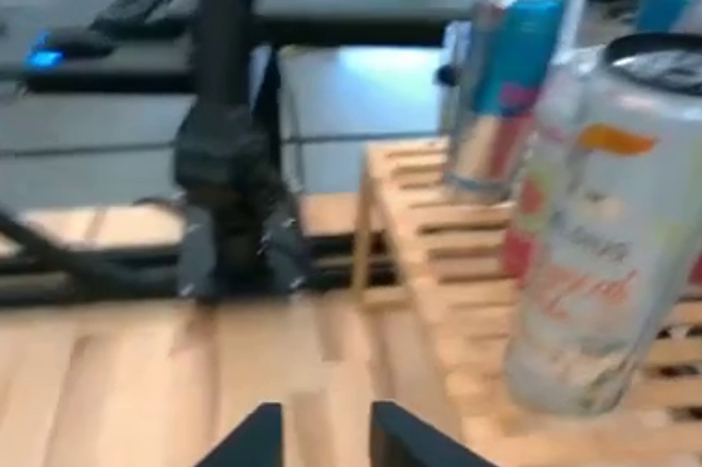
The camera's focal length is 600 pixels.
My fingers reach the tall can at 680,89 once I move 11.1 centimetres to the right, 5.8 centimetres up and 9.4 centimetres forward.
